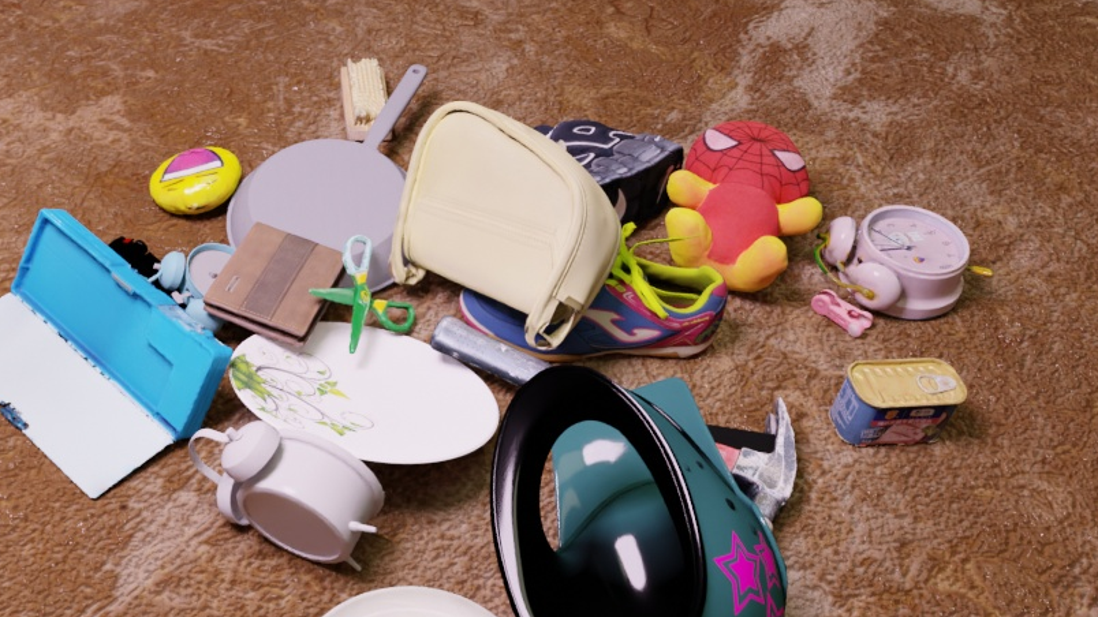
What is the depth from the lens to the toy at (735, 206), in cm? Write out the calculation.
Edges: (743, 120), (743, 292)
Actual span across the view ≈ 17.3 cm
Apparent span = 292 - 120 = 172 px
Focal length ≈ 1250 px
Depth = focal length × actual span / apparent span = 1250 × 17.3 / 172 = 125.7 cm
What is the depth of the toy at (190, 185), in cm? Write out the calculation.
Edges: (149, 180), (240, 180)
Actual span across the view ≈ 9.3 cm
Apparent span = 240 - 149 = 91 px
Depth = focal length × actual span / apparent span = 1250 × 9.3 / 91 = 127.7 cm
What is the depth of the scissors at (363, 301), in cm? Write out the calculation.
Edges: (348, 238), (409, 333)
Actual span across the view ≈ 10.1 cm
Apparent span = √((409 - 348)² + (333 - 238)²) = 113 px
Depth = focal length × actual span / apparent span = 1250 × 10.1 / 113 = 111.7 cm
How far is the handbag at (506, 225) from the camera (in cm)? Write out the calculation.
Edges: (406, 172), (611, 269)
Actual span across the view ≈ 20.5 cm
Apparent span = √((611 - 406)² + (269 - 172)²) = 227 px
Depth = focal length × actual span / apparent span = 1250 × 20.5 / 227 = 112.9 cm
